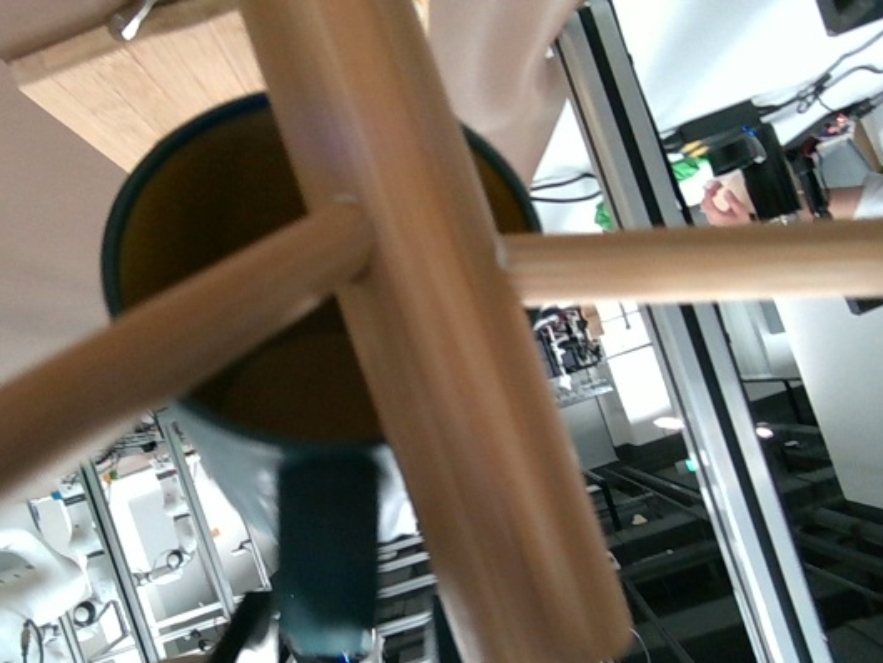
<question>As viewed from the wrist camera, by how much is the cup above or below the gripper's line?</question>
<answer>up by 6.3 cm</answer>
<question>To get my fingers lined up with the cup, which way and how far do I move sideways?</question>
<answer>left by 0.8 cm</answer>
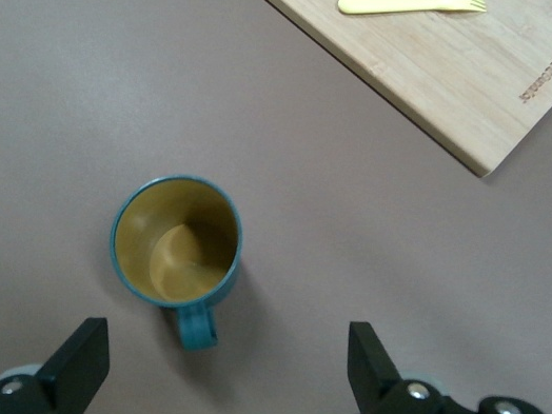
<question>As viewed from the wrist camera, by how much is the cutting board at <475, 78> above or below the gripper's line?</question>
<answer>up by 15.0 cm</answer>
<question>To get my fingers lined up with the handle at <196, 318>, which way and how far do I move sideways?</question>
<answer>left by 2.5 cm</answer>
